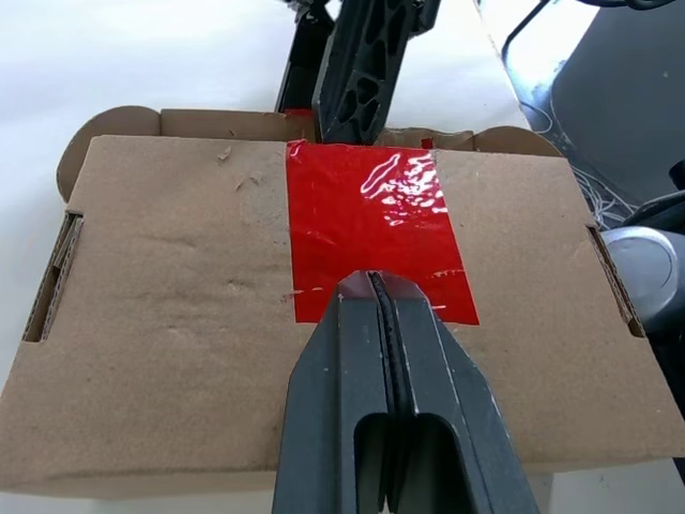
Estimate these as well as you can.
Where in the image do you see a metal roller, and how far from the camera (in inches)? I can't answer that: there isn't a metal roller in the photo.
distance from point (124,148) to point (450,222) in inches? Taking depth into account, point (124,148) and point (450,222) are 3.9 in apart.
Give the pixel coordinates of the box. (160,321)
